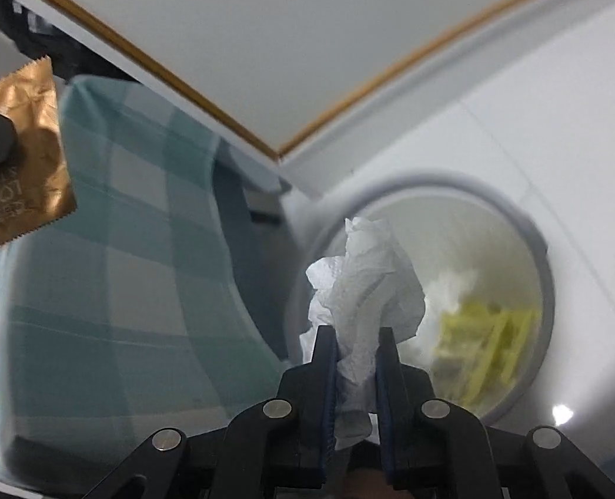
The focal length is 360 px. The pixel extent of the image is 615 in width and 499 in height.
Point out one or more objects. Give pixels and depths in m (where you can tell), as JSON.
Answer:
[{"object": "wrapper", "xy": [13, 172]}, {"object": "teal checked cloth", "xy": [127, 236], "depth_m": 0.305}, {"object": "crumpled white tissue", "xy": [366, 289], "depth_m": 0.120}]

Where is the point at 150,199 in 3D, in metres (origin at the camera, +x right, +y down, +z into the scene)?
(-0.168, -0.051, 0.360)

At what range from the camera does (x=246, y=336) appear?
0.343 meters

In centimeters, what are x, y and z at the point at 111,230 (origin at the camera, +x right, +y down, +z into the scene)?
(-17.6, -1.6, 29.1)

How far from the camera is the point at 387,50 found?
0.415 metres

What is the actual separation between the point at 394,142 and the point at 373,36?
0.203 metres

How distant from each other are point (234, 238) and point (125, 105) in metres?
0.225

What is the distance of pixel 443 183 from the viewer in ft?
0.828

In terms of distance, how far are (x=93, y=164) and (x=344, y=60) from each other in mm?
319

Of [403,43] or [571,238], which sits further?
[403,43]

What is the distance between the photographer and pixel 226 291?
37.6 centimetres

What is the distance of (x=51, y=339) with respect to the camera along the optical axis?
0.191 metres

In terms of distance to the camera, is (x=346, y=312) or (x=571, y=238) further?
(x=571, y=238)

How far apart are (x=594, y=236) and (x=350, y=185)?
1.264ft

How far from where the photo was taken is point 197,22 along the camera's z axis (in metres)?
0.316

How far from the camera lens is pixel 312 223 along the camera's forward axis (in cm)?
61.5

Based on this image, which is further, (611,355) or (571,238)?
(571,238)

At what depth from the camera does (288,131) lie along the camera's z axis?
489 millimetres
